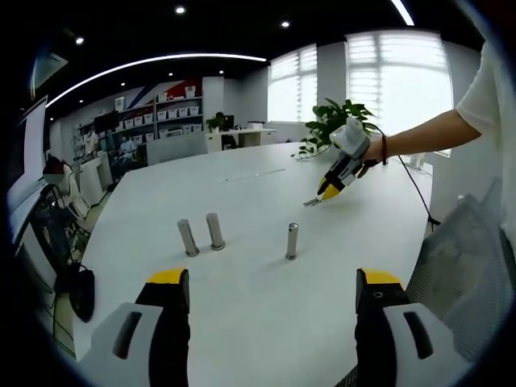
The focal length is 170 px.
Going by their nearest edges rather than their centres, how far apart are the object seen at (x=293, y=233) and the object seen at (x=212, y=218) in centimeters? 11 cm
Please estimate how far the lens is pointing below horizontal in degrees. 25 deg
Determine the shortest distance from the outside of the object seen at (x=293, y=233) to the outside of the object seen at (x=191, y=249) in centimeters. 15 cm
